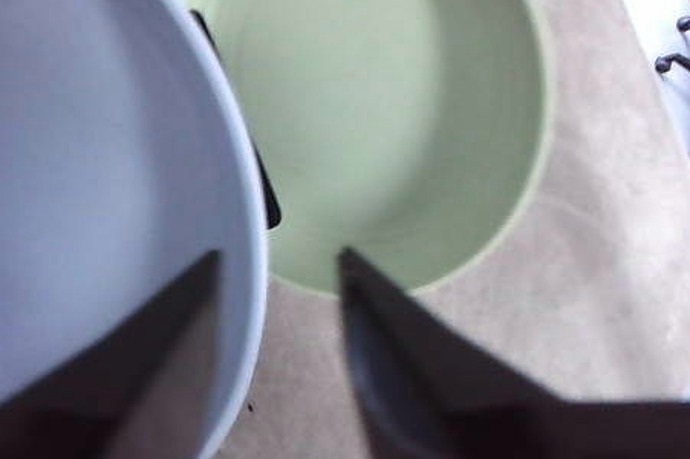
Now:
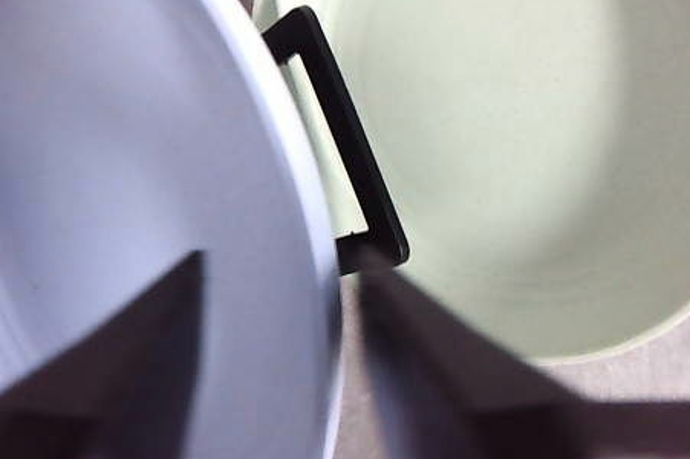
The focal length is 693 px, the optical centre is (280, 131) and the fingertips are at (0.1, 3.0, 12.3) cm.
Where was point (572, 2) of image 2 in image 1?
[406, 19]
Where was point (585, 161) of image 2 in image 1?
[415, 141]
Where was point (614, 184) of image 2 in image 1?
[435, 159]
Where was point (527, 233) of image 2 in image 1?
[371, 199]
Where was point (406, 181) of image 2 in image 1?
[274, 158]
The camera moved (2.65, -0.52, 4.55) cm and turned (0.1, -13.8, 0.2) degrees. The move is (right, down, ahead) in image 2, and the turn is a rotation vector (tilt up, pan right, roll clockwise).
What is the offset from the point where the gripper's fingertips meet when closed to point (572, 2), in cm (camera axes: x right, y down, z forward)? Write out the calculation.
Match in image 1: (406, 19)
Lens distortion: small, but the parallax is too slight for a reliable depth
Depth: about 23.3 cm
Right of the camera = (x - centre x) * depth / focal length = (572 - 280) * 23.3 / 693 = 9.8 cm
Down from the camera = (y - centre y) * depth / focal length = (2 - 131) * 23.3 / 693 = -4.3 cm
Offset = (right, down, depth) - fingertips = (9.8, -4.3, 23.3) - (0.1, 3.0, 12.3) = (9.7, -7.3, 11.0) cm
Between the fingers? no
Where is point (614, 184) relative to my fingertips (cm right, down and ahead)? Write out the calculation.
Match in image 1: (435, 159)
Lens distortion: small
Corrected for the turn = (435, 159) rotated by (-0.1, 13.8, -0.2) degrees = (624, 162)
Parallax in y = 162 - 184 = -22 px
Pixels from centre = 162 - 131 = 31 px
Depth = (focal length * move down - pixels from centre * move ahead) / parallax = (693 * (-0.52) - 31 * 4.55) / (-22) = (-360.36 - 141.05) / (-22) = -501.41 / (-22) = 22.8 cm
Right of the camera = (x - centre x) * depth / focal length = (614 - 280) * 22.8 / 693 = 11.0 cm
Down from the camera = (y - centre y) * depth / focal length = (184 - 131) * 22.8 / 693 = 1.7 cm
Offset = (right, down, depth) - fingertips = (11.0, 1.7, 22.8) - (0.1, 3.0, 12.3) = (10.9, -1.3, 10.5) cm
Between the fingers? no
